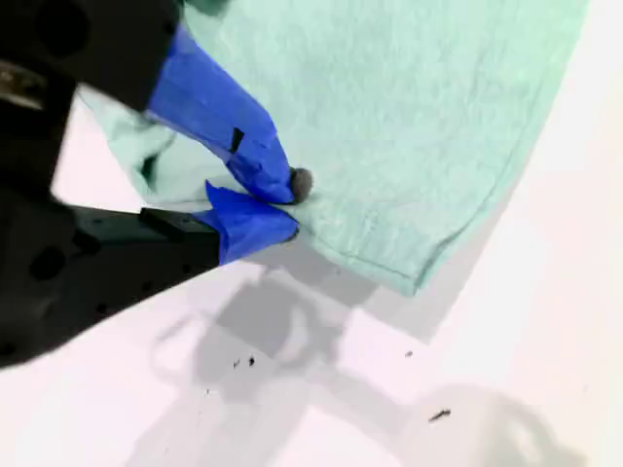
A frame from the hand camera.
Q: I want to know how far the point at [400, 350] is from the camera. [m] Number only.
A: 0.153
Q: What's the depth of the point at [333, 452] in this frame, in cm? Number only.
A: 15.8
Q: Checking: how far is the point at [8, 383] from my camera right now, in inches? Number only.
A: 9.6
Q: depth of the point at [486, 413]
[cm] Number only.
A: 13.9
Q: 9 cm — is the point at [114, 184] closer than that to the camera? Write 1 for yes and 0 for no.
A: 0
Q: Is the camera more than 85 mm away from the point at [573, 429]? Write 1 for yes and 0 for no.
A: 1
